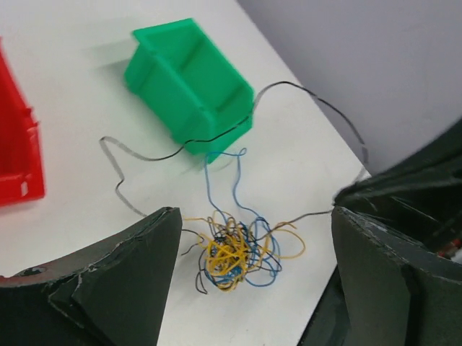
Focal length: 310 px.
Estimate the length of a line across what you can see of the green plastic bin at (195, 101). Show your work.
Real size ≈ 13.1 cm
Edge pixels: (150, 108), (218, 49)
Apparent size = √((218 − 150)² + (108 − 49)²) = 90 px
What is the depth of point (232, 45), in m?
0.641
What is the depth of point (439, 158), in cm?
21.8
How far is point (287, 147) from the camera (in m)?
0.596
